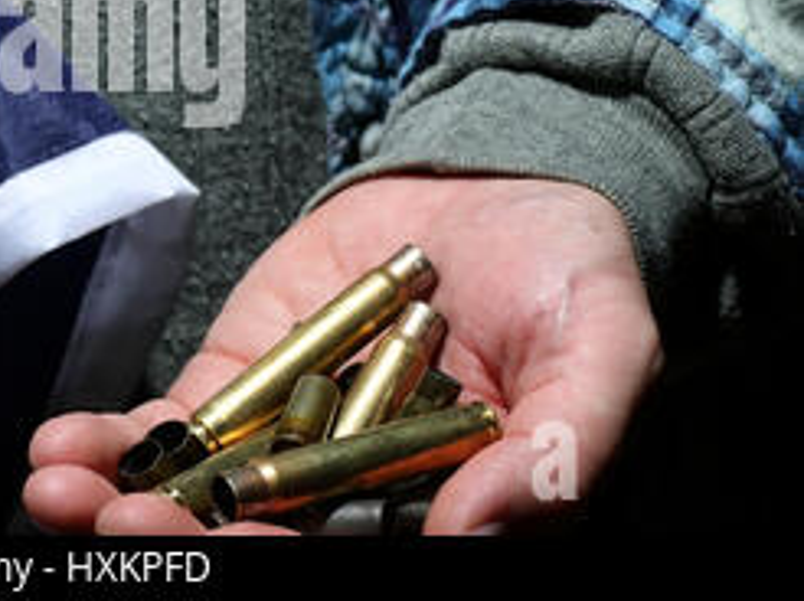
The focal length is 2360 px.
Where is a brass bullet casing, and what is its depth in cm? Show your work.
Location: (354, 462)
Endpoints: (214, 501), (495, 422)
Size in pixels = sqrt((495 - 214)^2 + (501 - 422)^2) = 292 px
True size: about 5.8 cm
Depth = focal length * true size / size in pixels = 2360 * 5.8 / 292 = 46.9 cm
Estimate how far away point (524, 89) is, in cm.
50.5
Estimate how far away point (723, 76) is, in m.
0.48
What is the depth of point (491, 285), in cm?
48.2
